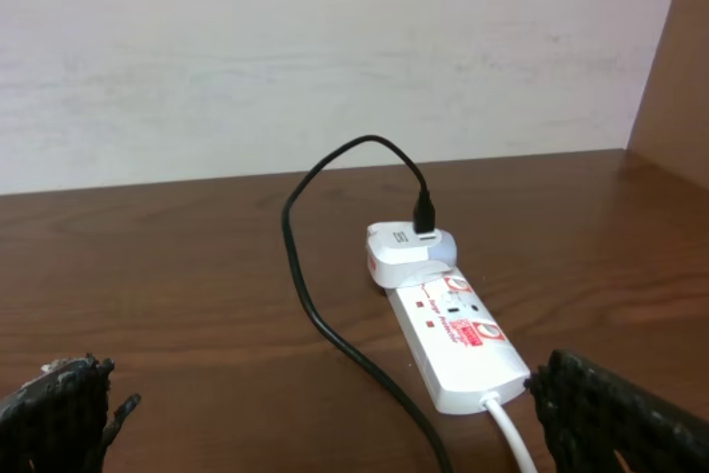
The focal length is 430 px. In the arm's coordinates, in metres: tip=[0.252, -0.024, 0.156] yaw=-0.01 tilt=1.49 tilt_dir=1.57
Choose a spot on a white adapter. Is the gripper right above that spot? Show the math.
White adapter: pixel (410, 251)
Going straight down, the gripper lands: below the image
Offset right in the image: about 0.069 m
Offset up in the image: about 0.230 m
Image right, in the arm's axes = (cos(yaw), sin(yaw)) = (cos(-0.01), sin(-0.01)) = (1.000, -0.010)
Image up, in the arm's axes = (-sin(yaw), cos(yaw)) = (0.010, 1.000)
Move = offset right * image right + offset up * image up = 0.069 * (1.000, -0.010) + 0.230 * (0.010, 1.000) = (0.071, 0.229) m
Goal = tip + move = (0.252, -0.024) + (0.071, 0.229) = (0.323, 0.205) m
Length of the move = sqrt(0.071^2 + 0.229^2) = 0.240 m
Lined up (within 0.02 m)? 0.240 >= 0.02, so no
